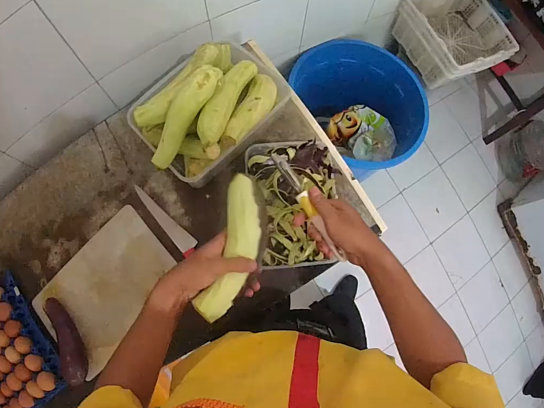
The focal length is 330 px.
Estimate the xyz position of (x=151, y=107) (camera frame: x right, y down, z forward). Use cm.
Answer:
(-21.2, -17.1, 54.2)

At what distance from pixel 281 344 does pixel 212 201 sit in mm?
342

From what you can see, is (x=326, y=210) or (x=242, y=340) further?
(x=326, y=210)

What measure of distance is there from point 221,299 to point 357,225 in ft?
0.681

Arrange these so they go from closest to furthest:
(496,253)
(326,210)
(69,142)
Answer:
1. (326,210)
2. (69,142)
3. (496,253)

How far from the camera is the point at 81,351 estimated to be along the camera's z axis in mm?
548

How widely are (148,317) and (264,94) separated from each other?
1.424ft

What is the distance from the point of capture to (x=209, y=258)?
445 millimetres

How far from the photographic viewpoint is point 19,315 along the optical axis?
0.532 meters

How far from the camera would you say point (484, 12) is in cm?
103.0

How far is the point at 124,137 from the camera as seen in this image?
2.232 feet

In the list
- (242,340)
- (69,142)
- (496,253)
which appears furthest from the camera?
(496,253)

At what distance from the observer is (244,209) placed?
0.458 metres

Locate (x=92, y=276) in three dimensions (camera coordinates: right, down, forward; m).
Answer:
(-0.368, 0.147, 0.598)

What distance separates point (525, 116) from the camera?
1.309 m

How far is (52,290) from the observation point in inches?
22.75

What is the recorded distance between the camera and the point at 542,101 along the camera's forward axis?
1.230 meters

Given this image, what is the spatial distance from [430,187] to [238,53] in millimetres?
1178

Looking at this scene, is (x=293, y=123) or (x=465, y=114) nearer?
(x=293, y=123)

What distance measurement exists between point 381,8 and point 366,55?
215mm

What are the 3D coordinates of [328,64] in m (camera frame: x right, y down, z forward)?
(0.195, -0.481, 1.066)

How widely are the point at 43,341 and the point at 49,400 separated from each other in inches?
5.39
